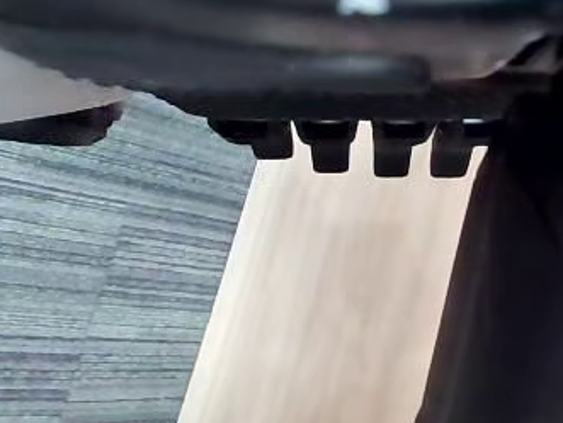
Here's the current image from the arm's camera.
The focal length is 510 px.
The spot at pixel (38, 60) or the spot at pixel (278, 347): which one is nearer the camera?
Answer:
the spot at pixel (38, 60)
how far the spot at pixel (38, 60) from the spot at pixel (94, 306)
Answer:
52.7 cm
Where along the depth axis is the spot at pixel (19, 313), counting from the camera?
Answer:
52.4 cm
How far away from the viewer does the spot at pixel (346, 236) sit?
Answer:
57.8 cm
